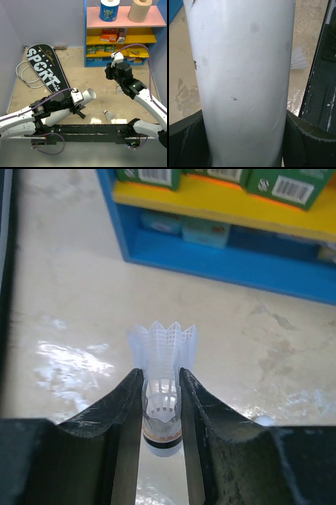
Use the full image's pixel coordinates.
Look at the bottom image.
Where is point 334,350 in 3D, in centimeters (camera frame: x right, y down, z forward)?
(24.0, 2.0, 39.6)

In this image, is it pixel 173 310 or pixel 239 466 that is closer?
pixel 239 466

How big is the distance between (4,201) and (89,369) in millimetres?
329

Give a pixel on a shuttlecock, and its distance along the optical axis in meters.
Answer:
(163, 372), 0.148 meters

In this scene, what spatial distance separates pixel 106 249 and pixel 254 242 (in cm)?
24.2

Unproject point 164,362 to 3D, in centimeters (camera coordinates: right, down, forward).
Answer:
(-0.2, 1.4, 15.1)

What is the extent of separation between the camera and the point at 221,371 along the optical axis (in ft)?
1.284

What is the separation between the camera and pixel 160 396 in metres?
0.140

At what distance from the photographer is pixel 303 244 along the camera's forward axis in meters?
0.436

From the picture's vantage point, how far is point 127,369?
396mm

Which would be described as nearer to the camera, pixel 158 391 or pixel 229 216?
pixel 158 391

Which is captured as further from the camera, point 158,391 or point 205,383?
point 205,383

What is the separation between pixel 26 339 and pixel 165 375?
0.342 metres

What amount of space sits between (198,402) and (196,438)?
0.76 inches

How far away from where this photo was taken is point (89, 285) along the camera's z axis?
439 mm

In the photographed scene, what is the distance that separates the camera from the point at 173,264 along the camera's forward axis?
1.419 feet

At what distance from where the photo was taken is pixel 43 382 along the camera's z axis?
0.393m

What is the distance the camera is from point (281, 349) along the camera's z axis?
1.307ft
